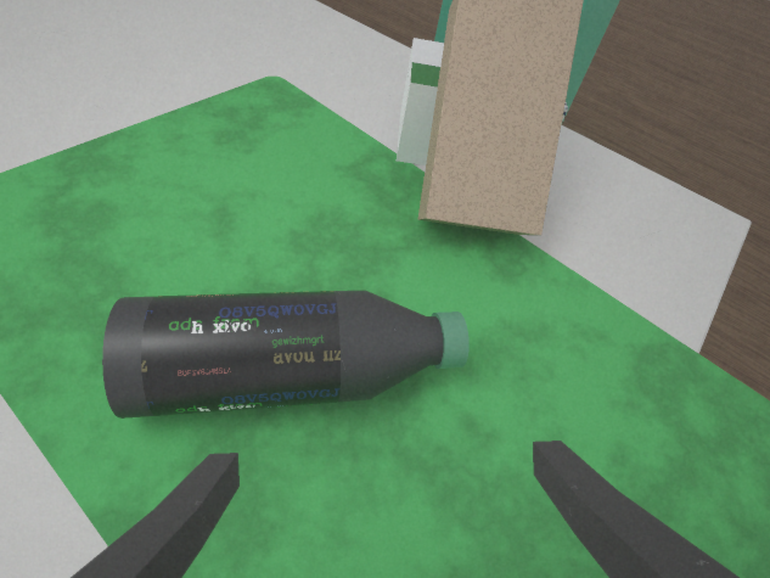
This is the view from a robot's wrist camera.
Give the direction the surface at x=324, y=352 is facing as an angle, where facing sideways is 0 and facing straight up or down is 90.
53 deg

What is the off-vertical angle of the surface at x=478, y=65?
44 deg

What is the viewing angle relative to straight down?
39 deg

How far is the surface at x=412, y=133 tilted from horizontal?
90 deg

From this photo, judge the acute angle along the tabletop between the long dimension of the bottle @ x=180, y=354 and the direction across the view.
8 deg

